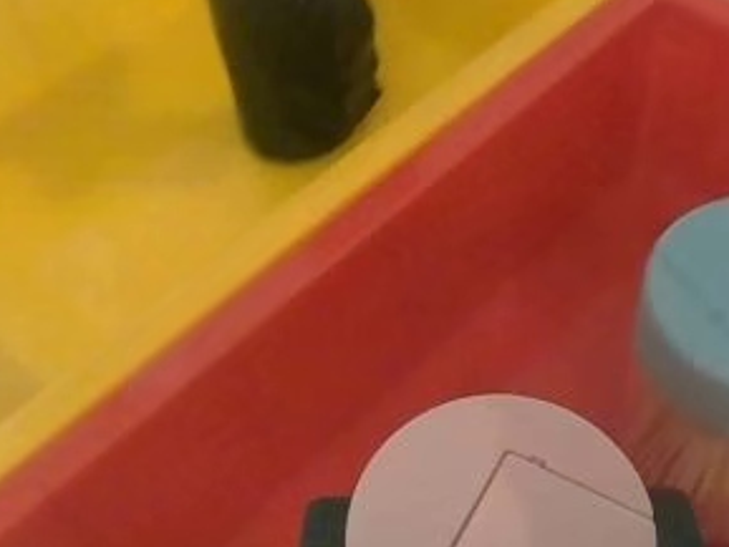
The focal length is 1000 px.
Q: How far is the point at [346, 102] from me, looking through this camera?
A: 324mm
Q: For the point at [536, 376] and the point at [152, 366], which is farther from the camera?
A: the point at [536, 376]
Q: Relative to the camera, is the point at [369, 311] farther off than the point at [664, 356]? Answer yes or no.
A: yes
Q: From the camera, how far is the point at [488, 331]?
A: 291mm
Q: Estimate the distance between the camera and the point at [710, 8].
A: 268mm
